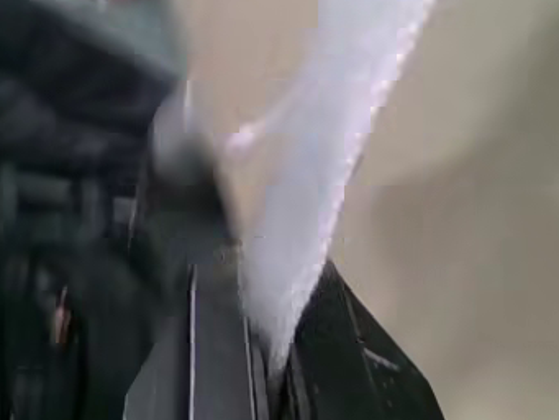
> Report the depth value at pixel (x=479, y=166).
12.3 centimetres
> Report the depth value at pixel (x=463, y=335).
11.9 centimetres
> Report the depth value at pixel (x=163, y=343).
6.9 centimetres
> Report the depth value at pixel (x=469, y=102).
12.7 centimetres
